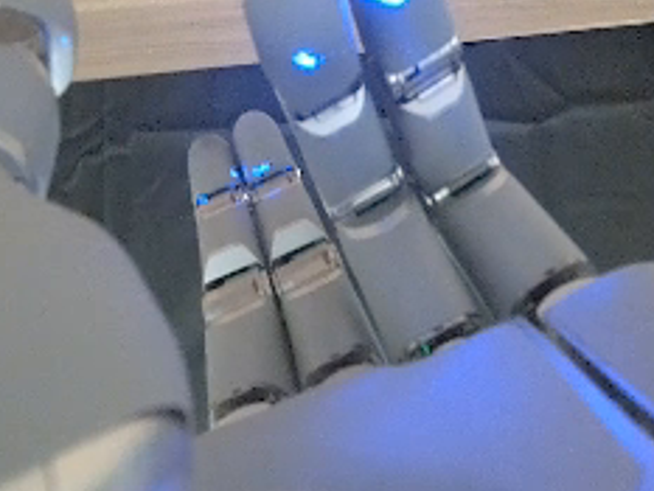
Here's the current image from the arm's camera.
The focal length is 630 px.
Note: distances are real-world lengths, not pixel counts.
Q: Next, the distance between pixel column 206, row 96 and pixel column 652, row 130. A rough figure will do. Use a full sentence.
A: The distance of pixel column 206, row 96 from pixel column 652, row 130 is about 40 centimeters.
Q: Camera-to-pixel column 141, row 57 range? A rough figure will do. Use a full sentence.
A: The camera sees pixel column 141, row 57 at a depth of 52 centimeters.
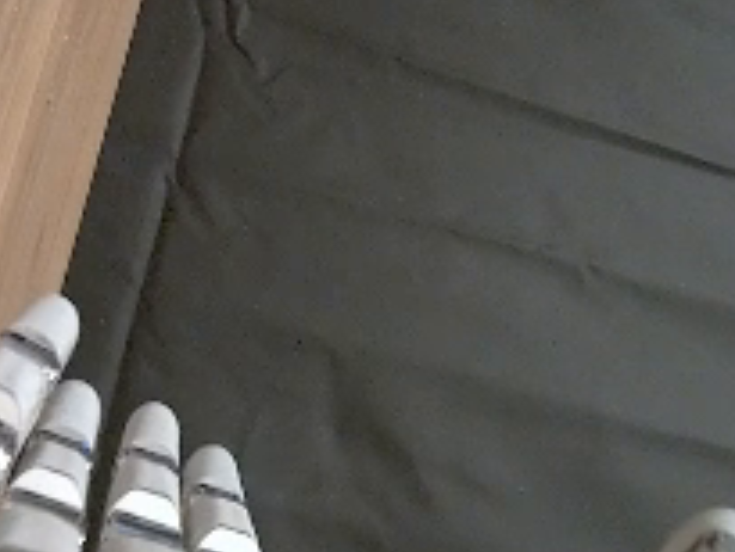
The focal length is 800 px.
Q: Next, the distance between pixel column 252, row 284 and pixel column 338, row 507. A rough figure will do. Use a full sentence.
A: The distance of pixel column 252, row 284 from pixel column 338, row 507 is about 15 centimeters.
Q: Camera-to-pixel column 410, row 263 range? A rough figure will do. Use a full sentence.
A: The camera sees pixel column 410, row 263 at a depth of 55 centimeters.
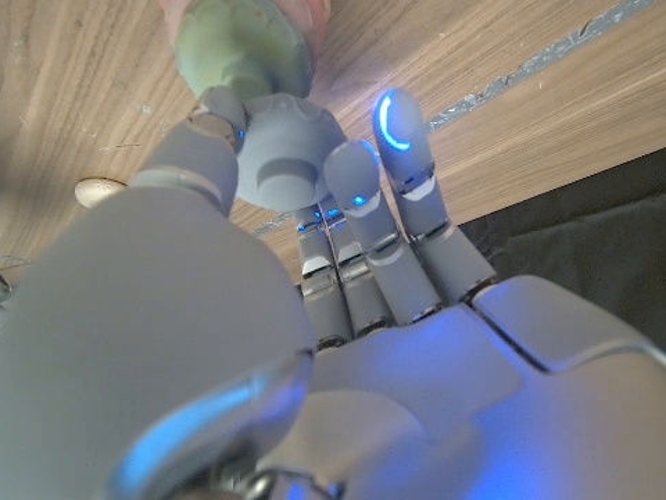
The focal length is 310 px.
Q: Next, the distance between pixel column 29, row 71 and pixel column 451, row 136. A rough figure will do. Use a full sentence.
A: The distance of pixel column 29, row 71 from pixel column 451, row 136 is about 34 centimeters.
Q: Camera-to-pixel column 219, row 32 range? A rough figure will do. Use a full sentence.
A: The camera sees pixel column 219, row 32 at a depth of 14 centimeters.
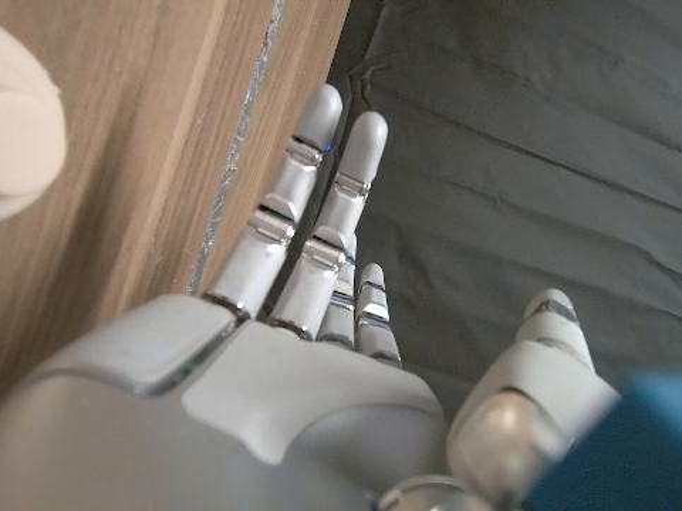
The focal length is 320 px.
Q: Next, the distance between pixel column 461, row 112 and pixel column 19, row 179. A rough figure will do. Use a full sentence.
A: The distance of pixel column 461, row 112 from pixel column 19, row 179 is about 56 centimeters.
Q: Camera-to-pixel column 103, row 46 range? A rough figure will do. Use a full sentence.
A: The camera sees pixel column 103, row 46 at a depth of 13 centimeters.
